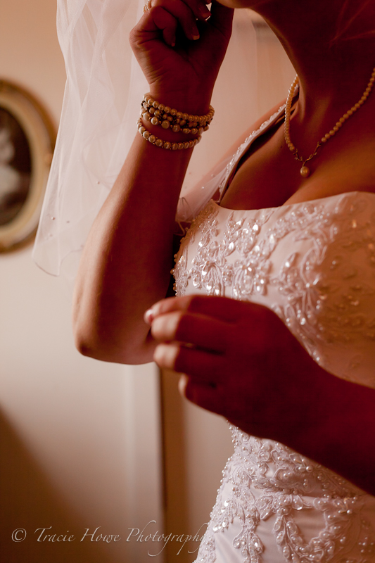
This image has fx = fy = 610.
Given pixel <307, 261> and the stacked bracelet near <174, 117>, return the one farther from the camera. stacked bracelet near <174, 117>
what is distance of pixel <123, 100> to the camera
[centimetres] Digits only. 67.6
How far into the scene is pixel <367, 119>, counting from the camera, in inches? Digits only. 20.9
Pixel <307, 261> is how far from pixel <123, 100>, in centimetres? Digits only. 31.8
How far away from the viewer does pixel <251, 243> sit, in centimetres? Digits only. 51.6
